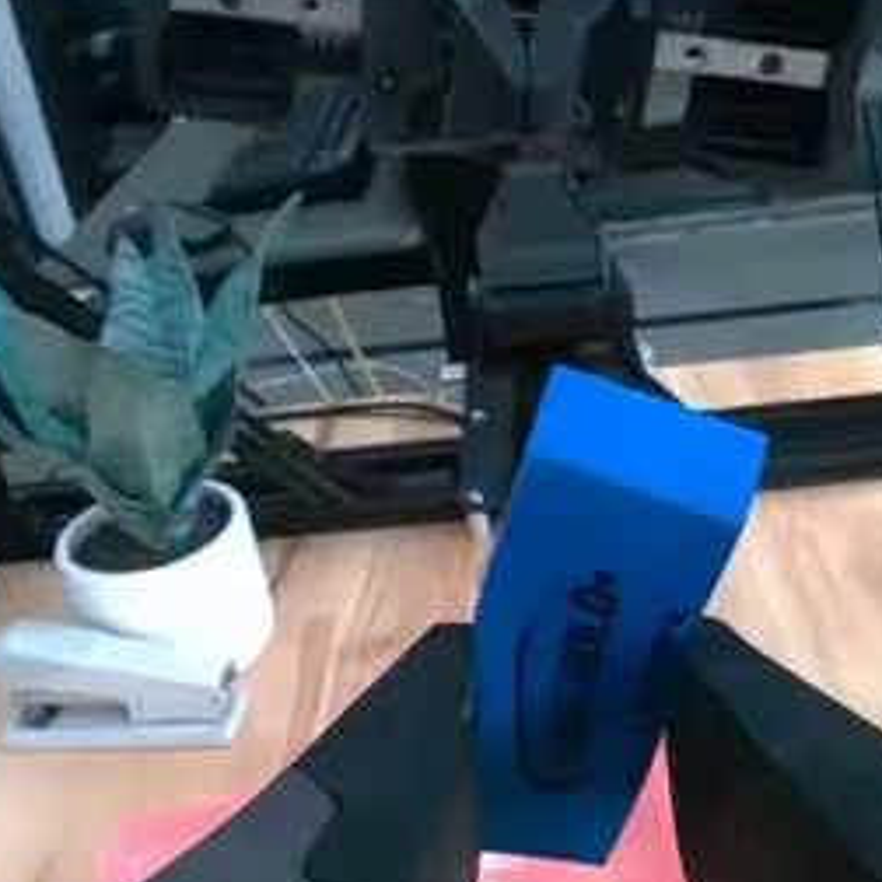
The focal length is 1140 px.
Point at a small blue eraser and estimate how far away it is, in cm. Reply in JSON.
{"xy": [638, 474], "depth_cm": 9.8}
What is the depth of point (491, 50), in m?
0.26
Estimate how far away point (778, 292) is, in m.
2.98
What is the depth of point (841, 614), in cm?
55.7
